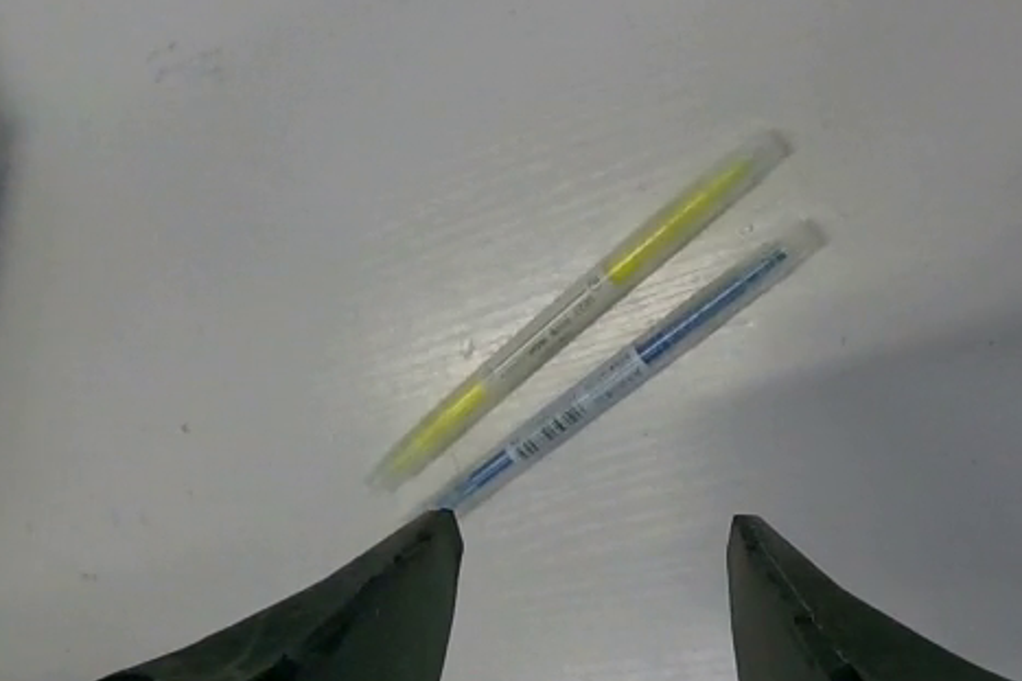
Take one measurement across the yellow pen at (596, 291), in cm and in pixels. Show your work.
True size ≈ 15.3 cm
Opposite edges: (378, 478), (779, 136)
Size in the image = sqrt((779 - 378)^2 + (478 - 136)^2) = 527 px
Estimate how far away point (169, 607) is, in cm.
30.0
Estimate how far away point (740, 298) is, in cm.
22.0
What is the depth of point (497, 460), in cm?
25.0
